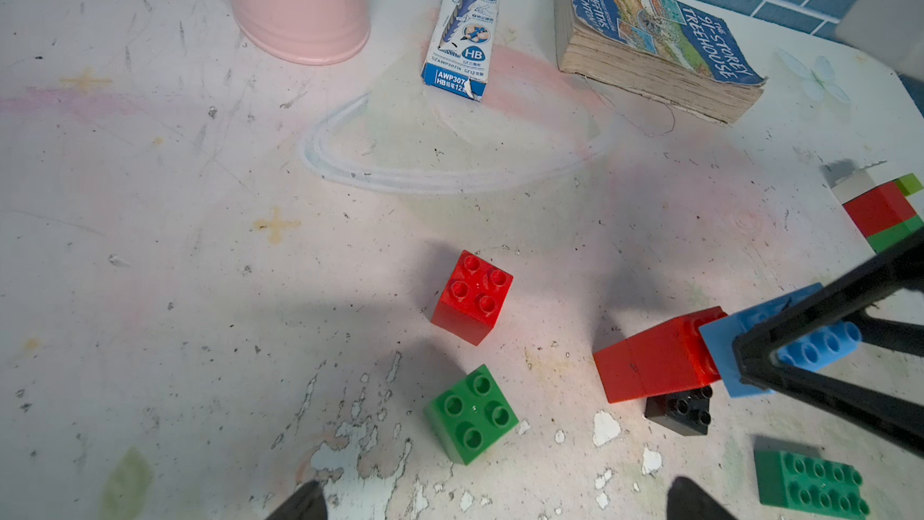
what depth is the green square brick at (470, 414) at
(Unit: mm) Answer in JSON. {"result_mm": 170}
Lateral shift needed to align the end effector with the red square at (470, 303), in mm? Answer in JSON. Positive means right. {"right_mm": -14}
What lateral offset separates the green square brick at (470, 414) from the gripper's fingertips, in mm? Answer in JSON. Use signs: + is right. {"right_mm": -12}
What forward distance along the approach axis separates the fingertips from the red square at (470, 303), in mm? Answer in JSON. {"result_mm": 102}
